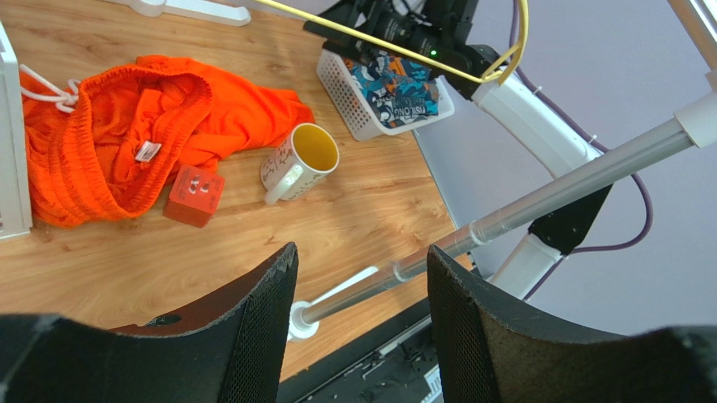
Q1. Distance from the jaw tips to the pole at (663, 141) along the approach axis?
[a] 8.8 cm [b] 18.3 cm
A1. [a]

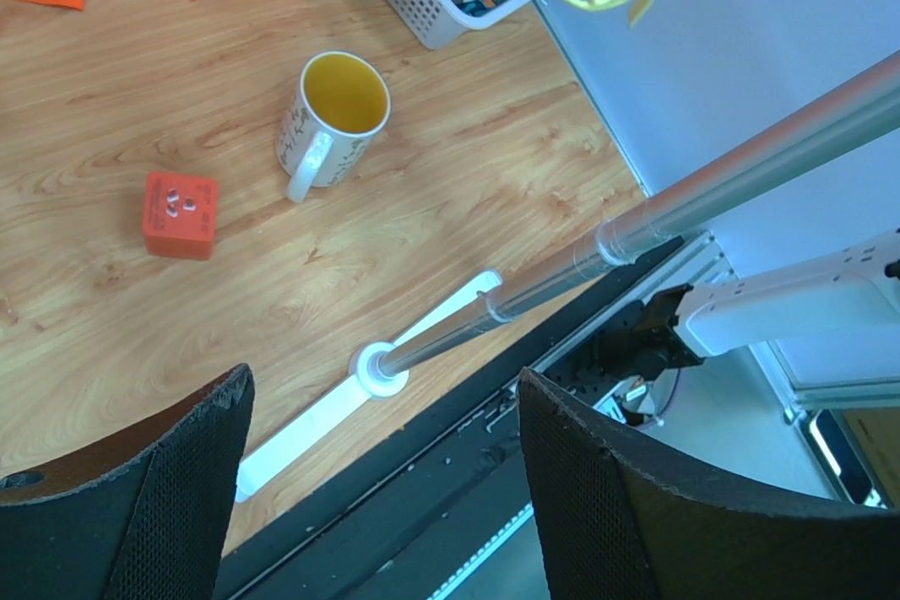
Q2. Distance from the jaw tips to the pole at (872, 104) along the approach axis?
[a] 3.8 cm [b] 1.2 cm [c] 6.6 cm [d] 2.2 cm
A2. [c]

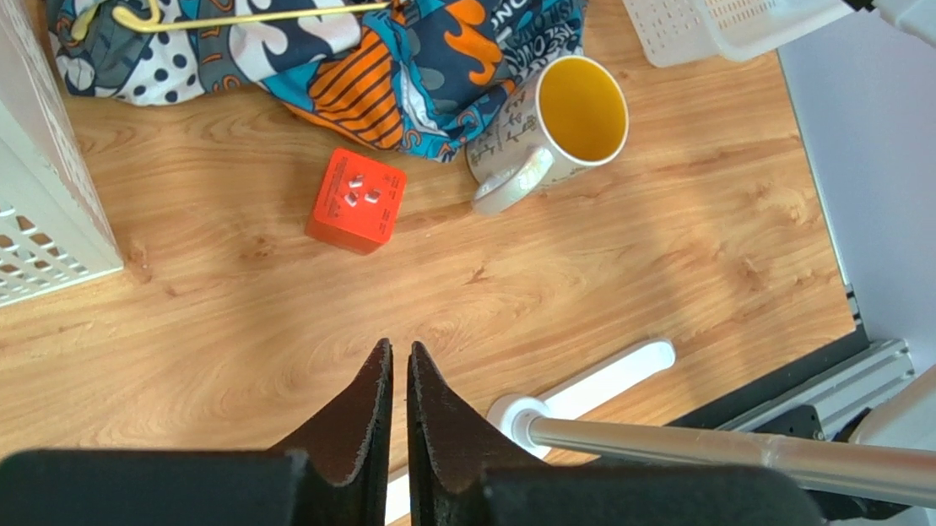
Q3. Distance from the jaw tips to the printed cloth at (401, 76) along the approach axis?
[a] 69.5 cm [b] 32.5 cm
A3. [b]

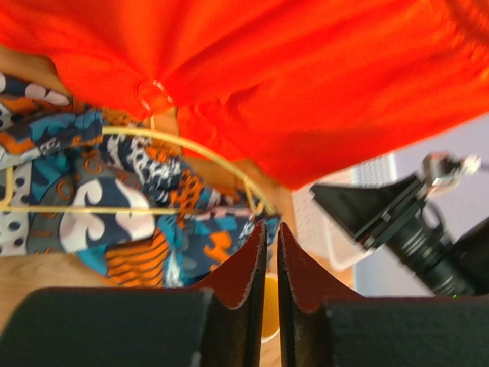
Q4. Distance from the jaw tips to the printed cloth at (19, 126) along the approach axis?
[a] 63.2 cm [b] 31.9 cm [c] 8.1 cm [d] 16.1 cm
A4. [d]

